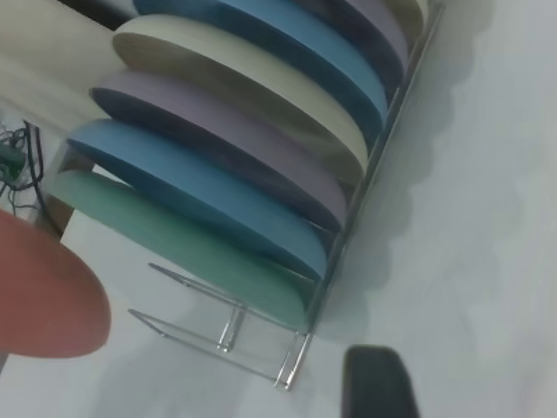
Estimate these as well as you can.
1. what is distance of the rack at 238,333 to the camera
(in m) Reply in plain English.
The camera is separated from the rack at 238,333 by 0.668 m.
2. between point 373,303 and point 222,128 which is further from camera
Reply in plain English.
Comparing point 222,128 and point 373,303, the more distant object is point 373,303.
